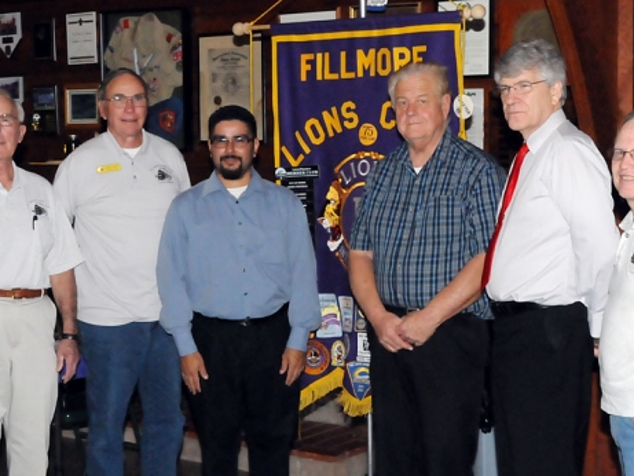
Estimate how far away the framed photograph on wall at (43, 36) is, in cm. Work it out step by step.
Edges: (53, 18), (55, 60)
Real size: about 26.6 cm
Apparent size = sqrt((55 - 53)^2 + (60 - 18)^2) = 42 px
Focal length: about 1000 px
Distance = focal length * real size / apparent size = 1000 * 26.6 / 42 = 633.3 cm
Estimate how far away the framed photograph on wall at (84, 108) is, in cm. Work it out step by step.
Edges: (81, 83), (81, 128)
Real size: about 27.4 cm
Apparent size = 128 - 83 = 45 px
Distance = focal length * real size / apparent size = 1000 * 27.4 / 45 = 608.9 cm
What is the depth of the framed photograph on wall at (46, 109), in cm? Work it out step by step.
Edges: (45, 86), (45, 133)
Real size: about 30.0 cm
Apparent size = 133 - 86 = 47 px
Distance = focal length * real size / apparent size = 1000 * 30.0 / 47 = 638.3 cm
